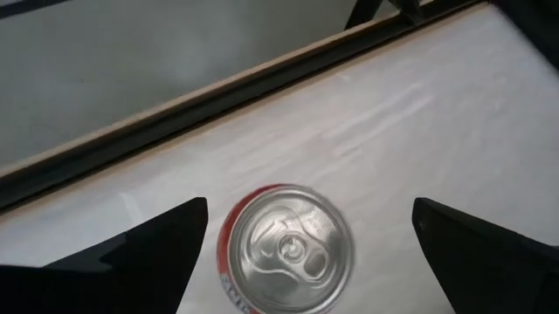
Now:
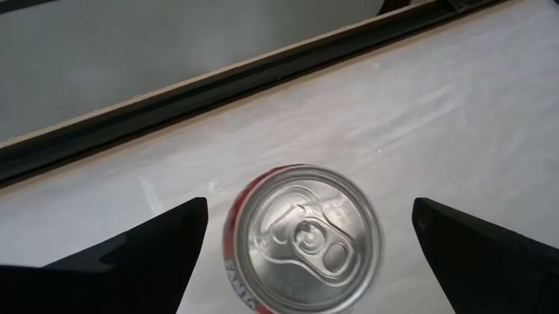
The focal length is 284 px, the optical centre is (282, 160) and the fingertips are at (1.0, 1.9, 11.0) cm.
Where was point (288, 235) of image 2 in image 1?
[274, 248]
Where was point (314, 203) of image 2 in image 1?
[294, 219]
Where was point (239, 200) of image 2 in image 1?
[229, 220]
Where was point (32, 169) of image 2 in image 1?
[27, 196]
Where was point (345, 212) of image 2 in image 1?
[321, 224]
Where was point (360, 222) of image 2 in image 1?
[334, 232]
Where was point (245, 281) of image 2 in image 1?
[240, 291]
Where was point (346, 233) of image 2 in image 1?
[322, 242]
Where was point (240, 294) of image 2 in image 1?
[236, 302]
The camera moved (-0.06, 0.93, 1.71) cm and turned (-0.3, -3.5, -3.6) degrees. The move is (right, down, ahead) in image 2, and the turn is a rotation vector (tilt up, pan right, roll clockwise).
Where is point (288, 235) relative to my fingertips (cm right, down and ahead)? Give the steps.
Match in image 1: (274, 248)
Lens distortion: small
With the camera's turn undone = (274, 248) rotated by (0.3, 3.5, 3.6) degrees = (286, 246)
Shift in y = 246 - 235 = 11 px
Pixels from centre = 246 - 160 = 86 px
Depth = (focal length × move down - pixels from centre × move ahead) / shift = (284 × 0.93 - 86 × 1.71) / 11 = (264.12 - 147.06) / 11 = 117.06 / 11 = 10.6 cm
Right of the camera = (x - centre x) × depth / focal length = (288 - 282) × 10.6 / 284 = 0.2 cm
Down from the camera = (y - centre y) × depth / focal length = (235 - 160) × 10.6 / 284 = 2.8 cm
From the fingertips = (right, down, depth) - fingertips = (0.2, 2.8, 10.6) - (1.0, 1.9, 11.0) = (-0.8, 0.9, -0.4) cm
Between the fingers? yes
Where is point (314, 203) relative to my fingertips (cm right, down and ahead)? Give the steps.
Match in image 1: (294, 219)
Lens distortion: small
With the camera's turn undone = (294, 219) rotated by (0.3, 3.5, 3.6) degrees = (308, 219)
Shift in y = 219 - 203 = 16 px
Pixels from centre = 219 - 160 = 59 px
Depth = (focal length × move down - pixels from centre × move ahead) / shift = (284 × 0.93 - 59 × 1.71) / 16 = (264.12 - 100.89) / 16 = 163.23 / 16 = 10.2 cm
Right of the camera = (x - centre x) × depth / focal length = (314 - 282) × 10.2 / 284 = 1.1 cm
Down from the camera = (y - centre y) × depth / focal length = (203 - 160) × 10.2 / 284 = 1.5 cm
From the fingertips = (right, down, depth) - fingertips = (1.1, 1.5, 10.2) - (1.0, 1.9, 11.0) = (0.1, -0.4, -0.8) cm
Between the fingers? yes
